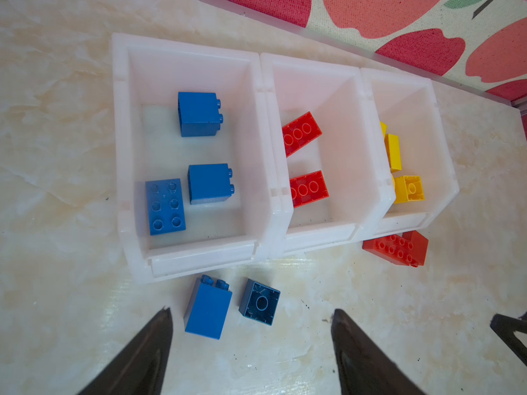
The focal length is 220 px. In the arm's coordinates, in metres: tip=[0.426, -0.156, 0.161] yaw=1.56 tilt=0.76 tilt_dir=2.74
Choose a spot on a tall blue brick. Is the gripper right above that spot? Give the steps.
Tall blue brick: at (208, 312)
Going straight down, the gripper lands at: (209, 281)
Error right in the image ≈ 0.000 m
Error up in the image ≈ -0.024 m
Image right, in the arm's axes = (cos(yaw), sin(yaw)) = (cos(1.56), sin(1.56)) = (0.011, 1.000)
Image up, in the arm's axes = (-sin(yaw), cos(yaw)) = (-1.000, 0.011)
Move = error right · image right + error up · image up = 0.000 · (0.011, 1.000) + (-0.024) · (-1.000, 0.011) = (0.024, 0.000) m
Goal = tip + move = (0.426, -0.156) + (0.024, 0.000) = (0.450, -0.156) m
Distance to move = √(0.024² + 0.000²) = 0.024 m
Lined up (within 0.02 m)? 0.024 ≥ 0.02, so no
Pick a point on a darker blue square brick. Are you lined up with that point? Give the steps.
Darker blue square brick: at (260, 302)
Going straight down, the gripper lands at: (209, 281)
Error right in the image ≈ 0.055 m
Error up in the image ≈ -0.023 m
Image right, in the arm's axes = (cos(yaw), sin(yaw)) = (cos(1.56), sin(1.56)) = (0.011, 1.000)
Image up, in the arm's axes = (-sin(yaw), cos(yaw)) = (-1.000, 0.011)
Move = error right · image right + error up · image up = 0.055 · (0.011, 1.000) + (-0.023) · (-1.000, 0.011) = (0.024, 0.055) m
Goal = tip + move = (0.426, -0.156) + (0.024, 0.055) = (0.450, -0.101) m
Distance to move = √(0.024² + 0.055²) = 0.060 m
Lined up (within 0.02 m)? 0.060 ≥ 0.02, so no
